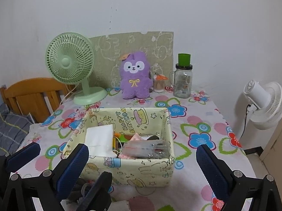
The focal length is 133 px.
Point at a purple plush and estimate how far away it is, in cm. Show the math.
Location: (135, 76)
Endpoints: (120, 75), (149, 74)
Size in pixels = √((149 − 120)² + (75 − 74)²) = 29 px
True size ≈ 12.6 cm
Depth = focal length × true size / size in pixels = 133 × 12.6 / 29 = 57.8 cm
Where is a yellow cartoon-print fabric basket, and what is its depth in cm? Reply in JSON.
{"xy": [130, 173], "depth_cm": 20.3}
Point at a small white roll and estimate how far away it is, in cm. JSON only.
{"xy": [119, 208], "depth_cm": 18.4}
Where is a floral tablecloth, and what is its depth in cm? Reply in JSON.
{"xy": [199, 139], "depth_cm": 34.2}
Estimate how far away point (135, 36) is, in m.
0.566
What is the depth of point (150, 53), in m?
0.605
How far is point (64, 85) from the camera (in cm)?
66.7
